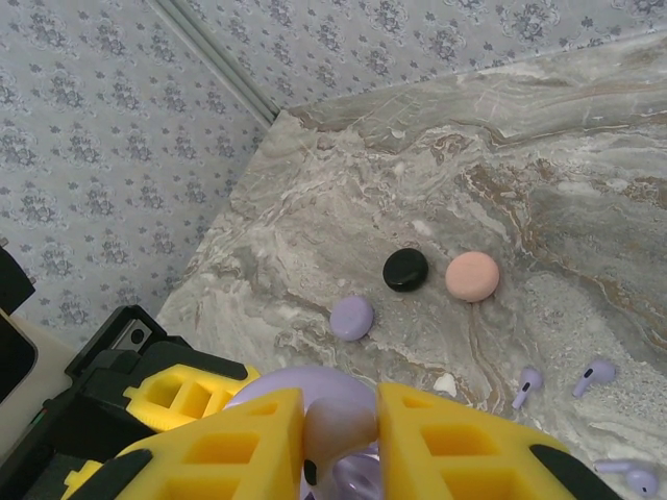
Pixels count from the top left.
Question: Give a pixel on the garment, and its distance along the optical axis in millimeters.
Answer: Not visible.

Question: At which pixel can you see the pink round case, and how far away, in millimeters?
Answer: [471, 275], 374 mm

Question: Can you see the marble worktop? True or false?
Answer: True.

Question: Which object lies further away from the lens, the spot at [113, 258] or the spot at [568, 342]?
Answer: spot at [113, 258]

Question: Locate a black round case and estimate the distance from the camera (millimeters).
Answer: [405, 269], 420 mm

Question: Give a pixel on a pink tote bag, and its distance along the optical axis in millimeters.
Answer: Pink tote bag not visible.

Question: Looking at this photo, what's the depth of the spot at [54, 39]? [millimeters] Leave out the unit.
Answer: 604

